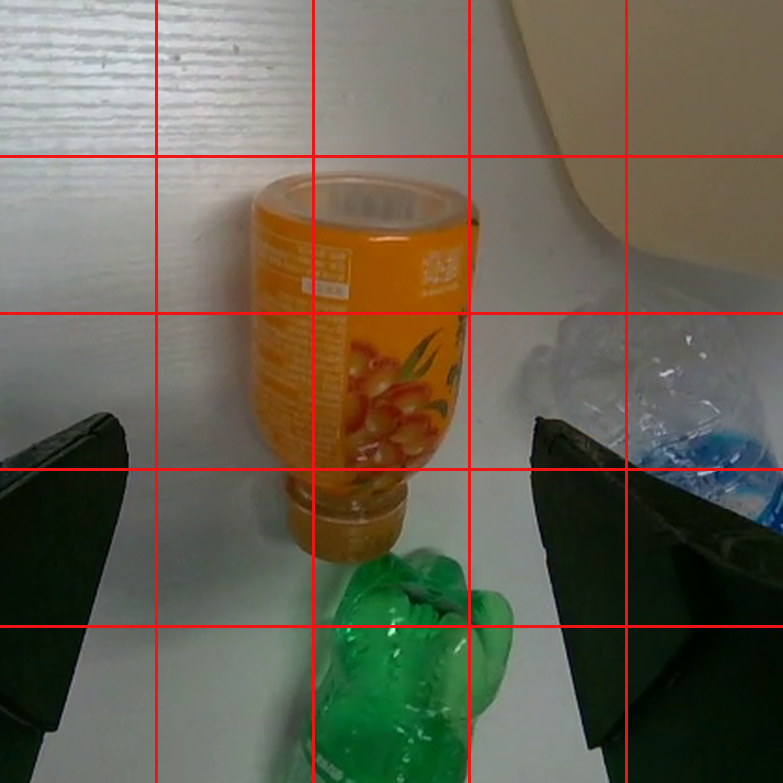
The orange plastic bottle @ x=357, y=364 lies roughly 0.044 m from the fingertips.
